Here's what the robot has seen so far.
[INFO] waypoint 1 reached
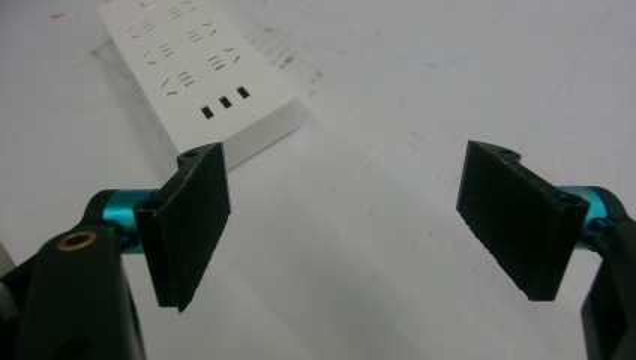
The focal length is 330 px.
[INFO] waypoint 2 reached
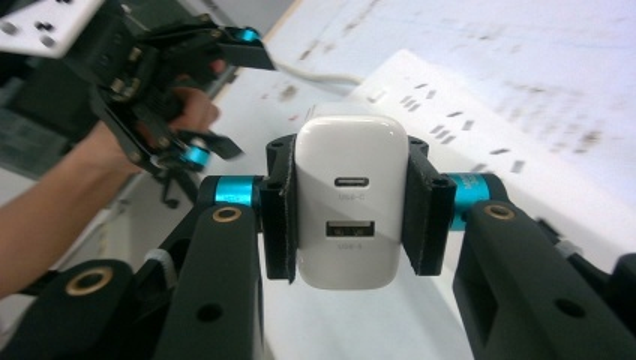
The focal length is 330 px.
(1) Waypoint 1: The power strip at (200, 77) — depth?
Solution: 23.7 cm, roughly.
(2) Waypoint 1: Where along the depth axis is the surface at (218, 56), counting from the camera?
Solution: Its depth is about 24.7 cm.
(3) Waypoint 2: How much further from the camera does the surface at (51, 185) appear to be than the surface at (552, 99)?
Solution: Approximately 10.5 cm.
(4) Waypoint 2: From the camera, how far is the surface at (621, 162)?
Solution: 16.7 cm or so.
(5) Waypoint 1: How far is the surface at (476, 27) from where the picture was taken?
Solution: Roughly 28.2 cm from the viewpoint.
